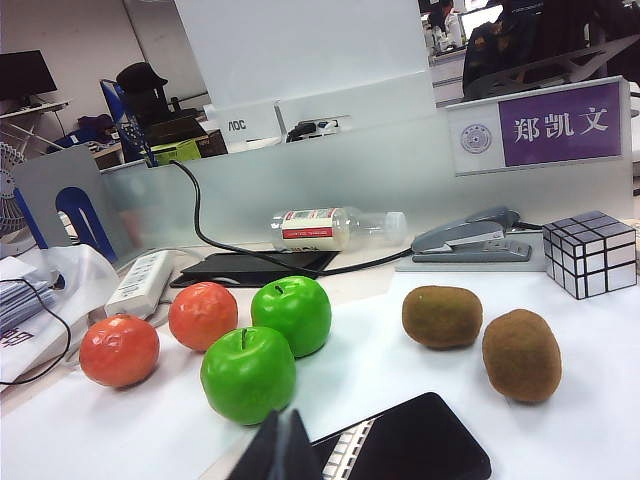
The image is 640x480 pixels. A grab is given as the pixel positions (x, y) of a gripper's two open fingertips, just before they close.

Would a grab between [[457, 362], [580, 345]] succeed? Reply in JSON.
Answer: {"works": true}

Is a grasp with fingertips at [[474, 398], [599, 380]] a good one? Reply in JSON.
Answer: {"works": false, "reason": "slips"}

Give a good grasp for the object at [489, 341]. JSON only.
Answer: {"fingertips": [[469, 362], [577, 359]]}

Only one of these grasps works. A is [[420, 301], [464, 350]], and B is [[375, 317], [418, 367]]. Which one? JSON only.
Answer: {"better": "A", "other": "misses"}

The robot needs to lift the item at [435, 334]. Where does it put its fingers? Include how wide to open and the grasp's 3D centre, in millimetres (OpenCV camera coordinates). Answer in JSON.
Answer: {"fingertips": [[395, 324], [494, 320]], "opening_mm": 87, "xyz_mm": [106, 76, 412]}

